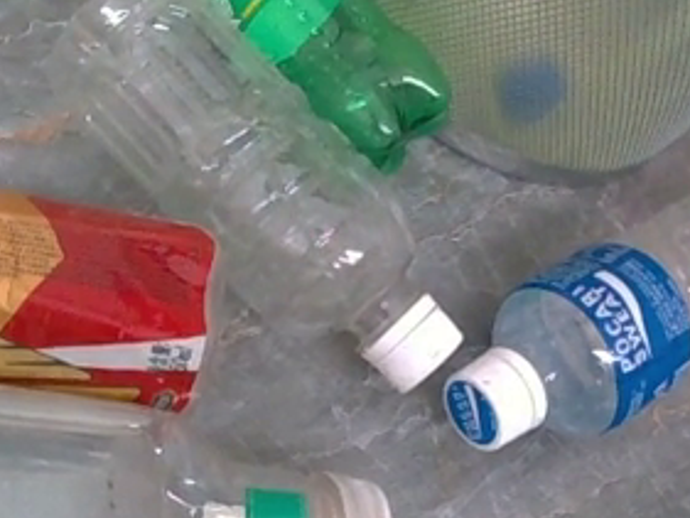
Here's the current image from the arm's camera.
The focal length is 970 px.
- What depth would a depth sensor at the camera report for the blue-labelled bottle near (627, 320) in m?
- 0.329 meters
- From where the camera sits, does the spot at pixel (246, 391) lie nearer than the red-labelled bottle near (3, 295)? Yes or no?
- No
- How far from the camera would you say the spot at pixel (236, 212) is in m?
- 0.313 meters
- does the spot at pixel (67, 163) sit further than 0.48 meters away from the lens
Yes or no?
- No
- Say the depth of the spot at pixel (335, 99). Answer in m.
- 0.353 meters
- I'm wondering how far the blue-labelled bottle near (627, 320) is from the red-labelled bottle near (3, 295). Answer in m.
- 0.199 meters
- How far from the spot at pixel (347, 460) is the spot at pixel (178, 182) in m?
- 0.110 meters
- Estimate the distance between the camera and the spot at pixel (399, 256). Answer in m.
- 0.322 meters
